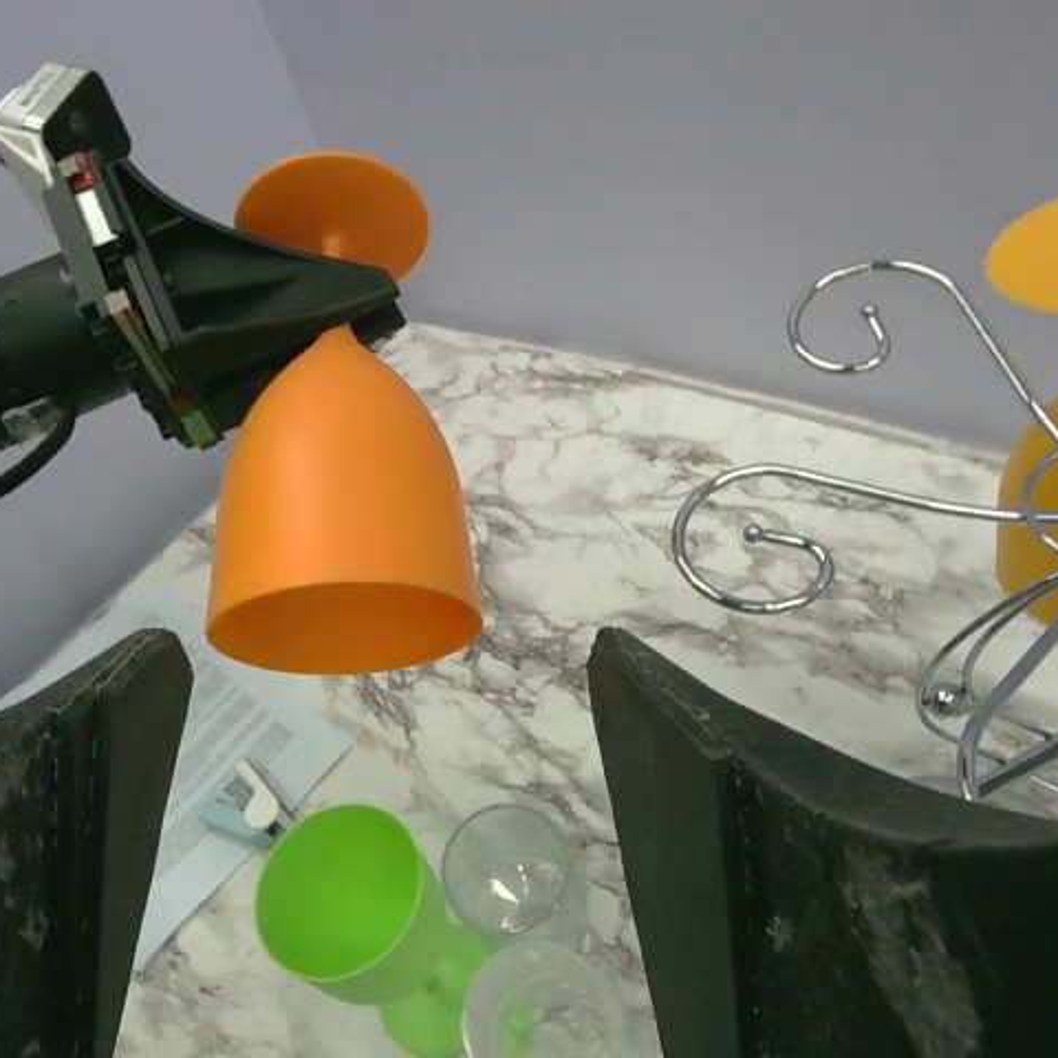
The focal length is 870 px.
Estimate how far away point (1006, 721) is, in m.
0.52
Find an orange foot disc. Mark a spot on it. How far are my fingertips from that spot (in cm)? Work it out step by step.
Where the fingertips would meet: pixel (382, 648), depth ≈ 14.9 cm
Orange foot disc: pixel (333, 203), depth ≈ 31.6 cm
Forward = object depth − fingertip depth = 31.6 − 14.9 = 16.7 cm
Right of the fingertips ≈ -2.5 cm
Down from the fingertips ≈ -14.1 cm
Straight-line distance = √(forward² + right² + down²) = √(16.7² + (-2.5)² + (-14.1)²) = 22.0 cm
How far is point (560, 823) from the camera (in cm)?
56.1
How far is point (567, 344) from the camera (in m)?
0.90
